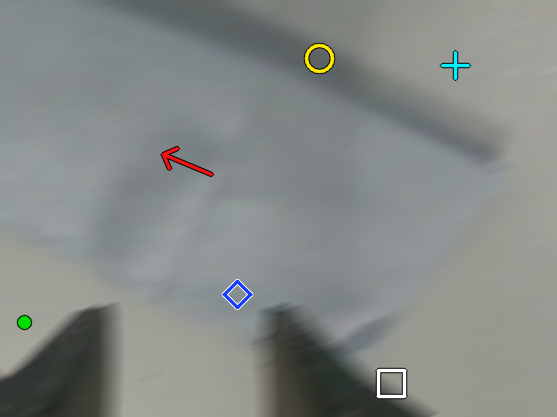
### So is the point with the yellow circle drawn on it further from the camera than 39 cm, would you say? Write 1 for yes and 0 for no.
0

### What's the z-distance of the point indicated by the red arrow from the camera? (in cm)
18.9 cm.

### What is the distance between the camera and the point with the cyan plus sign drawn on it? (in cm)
17.3 cm.

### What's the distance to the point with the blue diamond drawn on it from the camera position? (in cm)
20.3 cm.

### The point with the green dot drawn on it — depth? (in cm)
21.7 cm.

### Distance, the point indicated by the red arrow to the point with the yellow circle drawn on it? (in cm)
4.1 cm.

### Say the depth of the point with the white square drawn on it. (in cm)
21.0 cm.

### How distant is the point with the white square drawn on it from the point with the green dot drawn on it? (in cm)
9.7 cm.

